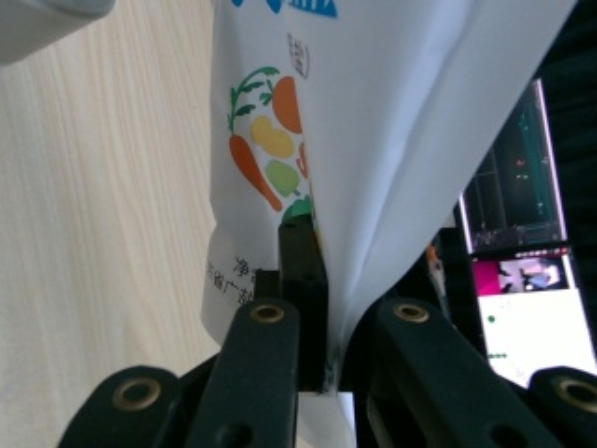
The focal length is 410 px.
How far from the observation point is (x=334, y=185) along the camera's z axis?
0.074m

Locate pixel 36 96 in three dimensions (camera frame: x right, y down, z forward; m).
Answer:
(-0.134, -0.065, 0.200)

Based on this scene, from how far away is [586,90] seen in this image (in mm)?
1508

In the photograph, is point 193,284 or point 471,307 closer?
point 193,284

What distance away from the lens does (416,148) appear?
0.065 metres

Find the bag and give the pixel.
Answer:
(372,112)

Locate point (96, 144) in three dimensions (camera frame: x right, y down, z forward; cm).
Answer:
(-11.9, -4.7, 23.2)

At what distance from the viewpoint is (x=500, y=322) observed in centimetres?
173.8

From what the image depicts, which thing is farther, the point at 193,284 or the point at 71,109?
the point at 193,284

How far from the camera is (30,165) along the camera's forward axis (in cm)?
19.0

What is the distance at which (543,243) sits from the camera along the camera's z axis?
1637mm

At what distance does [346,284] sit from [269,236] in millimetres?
45

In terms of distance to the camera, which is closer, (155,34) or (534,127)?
(155,34)

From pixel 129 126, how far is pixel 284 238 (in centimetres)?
21.1

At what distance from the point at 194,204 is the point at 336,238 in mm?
259

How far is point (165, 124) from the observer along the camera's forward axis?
299 millimetres

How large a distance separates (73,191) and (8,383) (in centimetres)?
9.7

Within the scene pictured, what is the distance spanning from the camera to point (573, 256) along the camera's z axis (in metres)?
1.600
